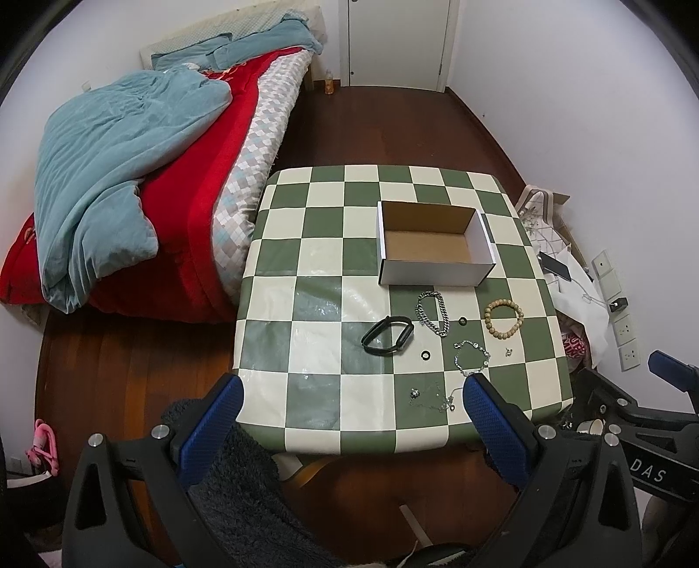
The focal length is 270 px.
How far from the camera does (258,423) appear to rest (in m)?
0.334

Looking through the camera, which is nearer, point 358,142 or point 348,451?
point 348,451

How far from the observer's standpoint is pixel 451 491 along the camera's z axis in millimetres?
619

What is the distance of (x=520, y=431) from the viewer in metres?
0.065

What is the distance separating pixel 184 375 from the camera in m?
0.784

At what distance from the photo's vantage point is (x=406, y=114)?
155.7 centimetres

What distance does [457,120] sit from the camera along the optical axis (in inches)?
61.53

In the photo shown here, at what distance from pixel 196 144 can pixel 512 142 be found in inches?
60.95

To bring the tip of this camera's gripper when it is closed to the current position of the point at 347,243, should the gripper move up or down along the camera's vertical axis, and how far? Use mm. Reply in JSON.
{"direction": "up", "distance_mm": 130}

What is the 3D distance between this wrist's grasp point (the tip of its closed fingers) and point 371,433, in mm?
253

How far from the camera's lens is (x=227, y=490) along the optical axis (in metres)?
0.220

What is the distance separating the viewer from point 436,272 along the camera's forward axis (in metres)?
0.397

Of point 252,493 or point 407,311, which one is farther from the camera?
point 407,311

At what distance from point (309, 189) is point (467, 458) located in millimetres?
868

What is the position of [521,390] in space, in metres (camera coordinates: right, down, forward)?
(0.274, 0.151, 0.349)

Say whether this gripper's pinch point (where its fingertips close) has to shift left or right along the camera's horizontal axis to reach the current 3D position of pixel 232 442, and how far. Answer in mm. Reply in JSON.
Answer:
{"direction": "left", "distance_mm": 147}

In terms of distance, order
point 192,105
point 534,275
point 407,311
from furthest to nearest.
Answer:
point 192,105 → point 534,275 → point 407,311

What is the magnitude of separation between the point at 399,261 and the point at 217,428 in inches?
13.04

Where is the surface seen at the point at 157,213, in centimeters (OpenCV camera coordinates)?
(-41.6, -17.9, 44.6)

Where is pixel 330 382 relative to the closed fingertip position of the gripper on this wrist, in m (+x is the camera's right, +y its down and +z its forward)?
(-0.029, 0.087, 0.234)

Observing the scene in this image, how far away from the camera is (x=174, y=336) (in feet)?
2.773

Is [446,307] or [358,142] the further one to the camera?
[358,142]

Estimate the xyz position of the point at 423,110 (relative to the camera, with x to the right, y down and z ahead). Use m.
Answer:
(0.535, -1.390, 1.608)

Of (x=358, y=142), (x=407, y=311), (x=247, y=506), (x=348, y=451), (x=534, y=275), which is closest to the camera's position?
(x=247, y=506)

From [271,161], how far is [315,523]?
1.060m

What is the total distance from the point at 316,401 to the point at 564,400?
0.424 metres
